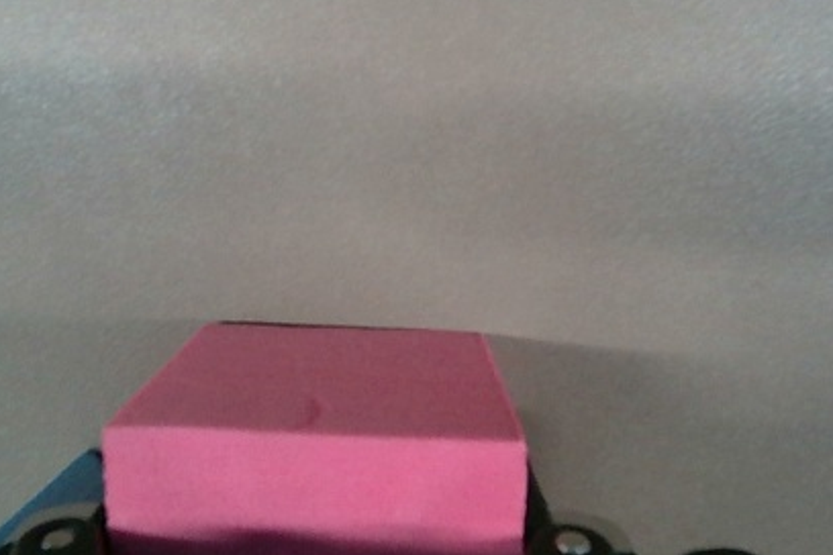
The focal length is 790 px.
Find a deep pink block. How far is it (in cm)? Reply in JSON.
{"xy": [319, 482], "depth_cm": 11.2}
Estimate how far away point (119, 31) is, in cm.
16.7
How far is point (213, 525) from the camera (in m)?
0.113
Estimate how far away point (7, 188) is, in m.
0.174
